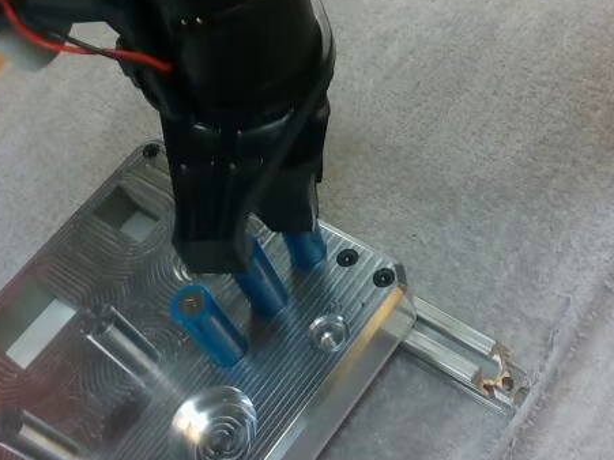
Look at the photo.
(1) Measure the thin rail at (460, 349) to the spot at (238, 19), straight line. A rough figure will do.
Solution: Approximately 0.20 m.
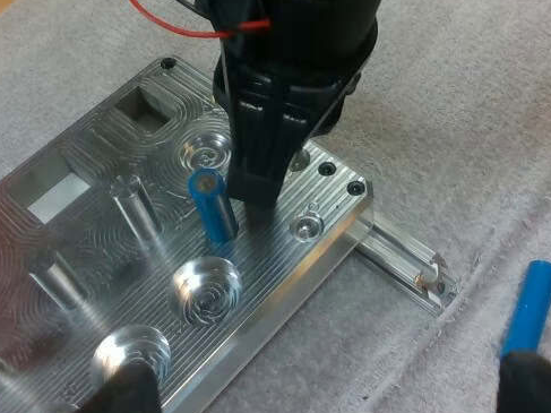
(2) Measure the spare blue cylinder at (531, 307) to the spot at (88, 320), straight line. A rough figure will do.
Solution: Approximately 0.24 m.
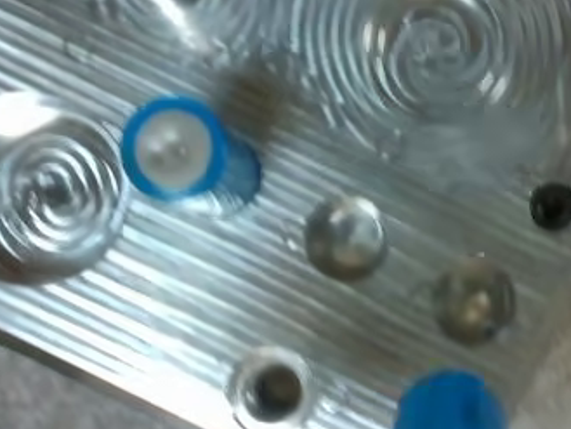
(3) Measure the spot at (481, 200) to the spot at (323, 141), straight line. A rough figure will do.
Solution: Approximately 0.04 m.
